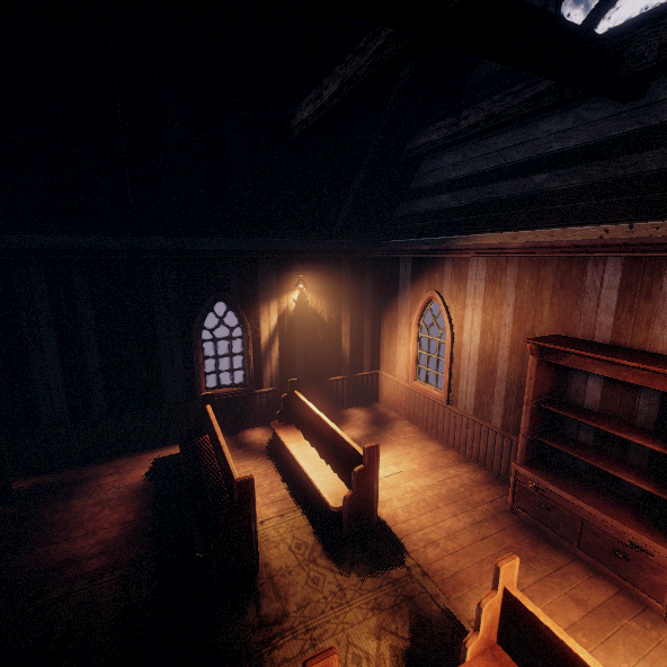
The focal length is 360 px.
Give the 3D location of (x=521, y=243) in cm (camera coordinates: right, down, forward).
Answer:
(281, -135, 546)

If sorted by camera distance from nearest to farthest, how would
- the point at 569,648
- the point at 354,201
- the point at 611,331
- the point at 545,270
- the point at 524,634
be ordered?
1. the point at 569,648
2. the point at 524,634
3. the point at 611,331
4. the point at 545,270
5. the point at 354,201

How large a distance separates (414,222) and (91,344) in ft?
22.1

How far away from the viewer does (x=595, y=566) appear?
4416mm

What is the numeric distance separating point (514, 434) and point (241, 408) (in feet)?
17.6

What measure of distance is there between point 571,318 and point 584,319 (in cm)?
16

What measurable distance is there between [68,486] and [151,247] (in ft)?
14.2

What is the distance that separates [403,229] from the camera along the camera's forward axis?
8.08 m

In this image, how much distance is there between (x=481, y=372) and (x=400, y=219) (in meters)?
3.85

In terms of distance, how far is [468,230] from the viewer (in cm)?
649

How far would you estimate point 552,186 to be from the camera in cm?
510

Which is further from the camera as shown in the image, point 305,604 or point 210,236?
point 210,236

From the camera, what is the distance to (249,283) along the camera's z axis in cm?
751

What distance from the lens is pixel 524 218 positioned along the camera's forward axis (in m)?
5.51

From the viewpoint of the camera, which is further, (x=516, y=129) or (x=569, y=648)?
(x=516, y=129)

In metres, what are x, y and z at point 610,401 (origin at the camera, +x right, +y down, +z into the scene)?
(3.54, 0.87, 4.65)

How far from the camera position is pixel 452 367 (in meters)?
7.08

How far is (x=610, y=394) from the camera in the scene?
4.64 m

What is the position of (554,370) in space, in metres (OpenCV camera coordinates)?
(3.17, 0.52, 5.20)

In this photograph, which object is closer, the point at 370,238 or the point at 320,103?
the point at 320,103

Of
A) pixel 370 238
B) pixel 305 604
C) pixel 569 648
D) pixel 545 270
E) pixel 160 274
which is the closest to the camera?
pixel 569 648

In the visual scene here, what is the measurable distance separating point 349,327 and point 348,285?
101 centimetres

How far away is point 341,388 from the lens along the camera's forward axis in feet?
29.4
